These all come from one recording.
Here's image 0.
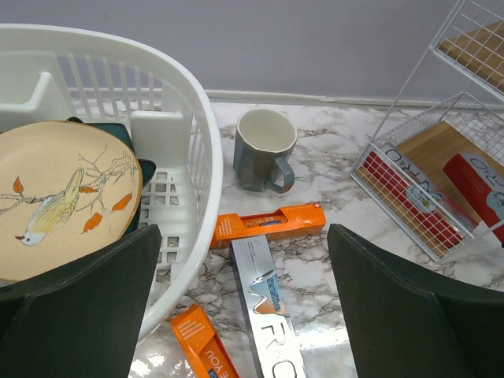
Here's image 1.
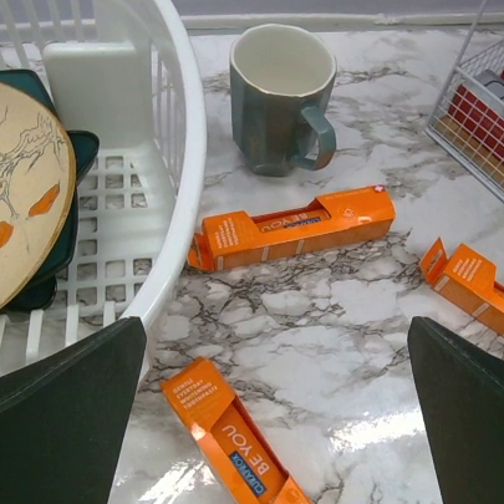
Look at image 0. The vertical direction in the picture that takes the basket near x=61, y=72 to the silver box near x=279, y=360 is down.
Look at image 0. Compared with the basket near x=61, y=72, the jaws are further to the right in the image.
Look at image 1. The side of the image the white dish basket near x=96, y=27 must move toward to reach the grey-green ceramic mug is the right.
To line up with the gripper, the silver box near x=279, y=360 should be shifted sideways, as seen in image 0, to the left.
